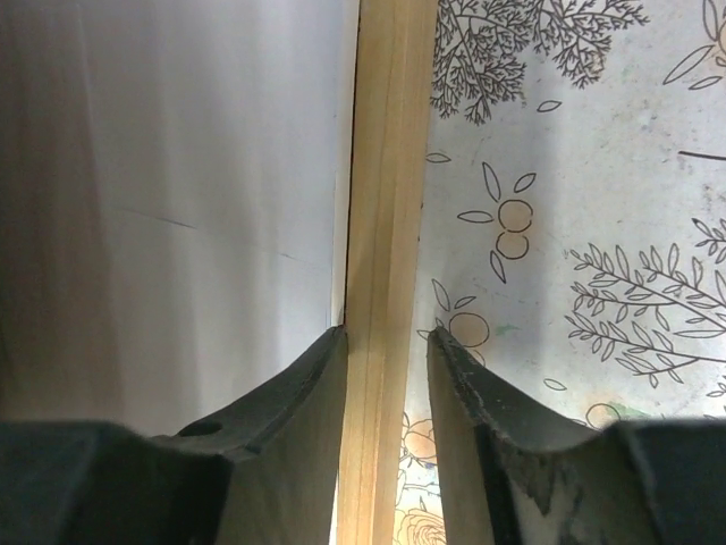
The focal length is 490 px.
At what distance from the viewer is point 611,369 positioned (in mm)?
123

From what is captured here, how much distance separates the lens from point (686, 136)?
4.10 inches

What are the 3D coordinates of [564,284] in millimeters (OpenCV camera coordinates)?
(53, 3, 126)

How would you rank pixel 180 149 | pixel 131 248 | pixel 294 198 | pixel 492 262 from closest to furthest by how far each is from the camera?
pixel 492 262 → pixel 294 198 → pixel 180 149 → pixel 131 248

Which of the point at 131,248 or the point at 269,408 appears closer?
the point at 269,408

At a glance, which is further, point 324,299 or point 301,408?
point 324,299

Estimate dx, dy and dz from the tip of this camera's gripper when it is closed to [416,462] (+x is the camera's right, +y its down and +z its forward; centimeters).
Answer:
(1.1, 4.5, 1.7)

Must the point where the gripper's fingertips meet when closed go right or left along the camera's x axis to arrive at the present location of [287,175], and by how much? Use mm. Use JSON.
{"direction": "left", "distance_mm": 32}

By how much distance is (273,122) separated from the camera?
16.5 centimetres

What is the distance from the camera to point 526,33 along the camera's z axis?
11.9 centimetres

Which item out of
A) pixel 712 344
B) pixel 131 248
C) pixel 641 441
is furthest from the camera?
pixel 131 248

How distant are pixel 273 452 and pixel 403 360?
9.7 centimetres

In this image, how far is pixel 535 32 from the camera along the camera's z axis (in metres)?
0.118

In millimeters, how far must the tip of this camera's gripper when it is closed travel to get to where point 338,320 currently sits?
17

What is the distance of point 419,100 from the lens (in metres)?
0.135

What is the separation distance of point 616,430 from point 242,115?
0.165 metres

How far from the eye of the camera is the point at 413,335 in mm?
157

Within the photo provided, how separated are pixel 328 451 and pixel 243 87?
124mm

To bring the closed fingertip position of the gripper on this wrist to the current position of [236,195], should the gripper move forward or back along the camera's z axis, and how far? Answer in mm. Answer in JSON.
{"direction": "forward", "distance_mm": 33}

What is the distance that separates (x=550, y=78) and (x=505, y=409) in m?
0.082

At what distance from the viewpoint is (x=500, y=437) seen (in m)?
0.065

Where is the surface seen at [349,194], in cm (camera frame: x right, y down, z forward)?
(-0.4, -2.2, 14.3)

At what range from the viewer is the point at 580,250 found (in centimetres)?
12.2

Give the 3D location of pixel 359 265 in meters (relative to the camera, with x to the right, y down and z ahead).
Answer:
(-0.001, -0.002, 0.144)

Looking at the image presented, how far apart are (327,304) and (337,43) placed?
8.3 cm

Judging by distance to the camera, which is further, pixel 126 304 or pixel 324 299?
pixel 126 304

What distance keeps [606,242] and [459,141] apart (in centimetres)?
4.7
